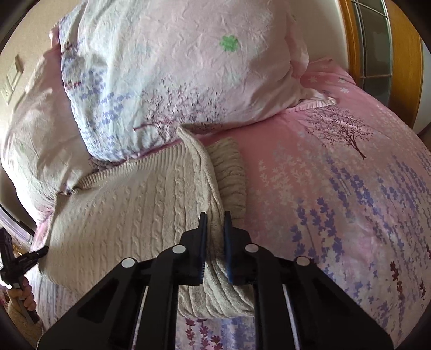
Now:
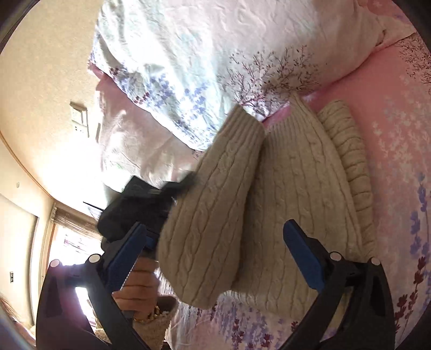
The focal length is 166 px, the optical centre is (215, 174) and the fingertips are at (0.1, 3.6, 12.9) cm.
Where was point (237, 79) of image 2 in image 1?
[157, 99]
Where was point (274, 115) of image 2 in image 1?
[173, 143]
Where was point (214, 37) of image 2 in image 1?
[160, 58]
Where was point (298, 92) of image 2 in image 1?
[201, 127]
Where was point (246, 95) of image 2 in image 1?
[157, 116]
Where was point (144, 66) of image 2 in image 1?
[92, 55]
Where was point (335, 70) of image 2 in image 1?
[241, 117]
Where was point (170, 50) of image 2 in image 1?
[122, 52]
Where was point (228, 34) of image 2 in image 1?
[171, 60]
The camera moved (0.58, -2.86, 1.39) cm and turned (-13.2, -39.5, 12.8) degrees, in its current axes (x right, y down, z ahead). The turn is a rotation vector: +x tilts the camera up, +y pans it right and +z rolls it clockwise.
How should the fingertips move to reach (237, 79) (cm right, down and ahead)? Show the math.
Match in image 1: (157, 99)
Lens distortion: too large to triangulate
Depth by eye ≈ 16.7 cm
Right of the camera ≈ 2.6 cm
Down from the camera ≈ -11.0 cm
Offset = (right, down, depth) − fingertips = (2.6, -11.0, 16.7) − (0.1, 3.6, 12.9) = (2.5, -14.6, 3.8) cm
Between the fingers? no
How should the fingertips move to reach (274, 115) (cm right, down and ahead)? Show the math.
Match in image 1: (173, 143)
Lens distortion: too large to triangulate
Depth by eye ≈ 21.5 cm
Right of the camera ≈ 8.4 cm
Down from the camera ≈ -8.4 cm
Offset = (right, down, depth) − fingertips = (8.4, -8.4, 21.5) − (0.1, 3.6, 12.9) = (8.3, -12.0, 8.6) cm
Between the fingers? no
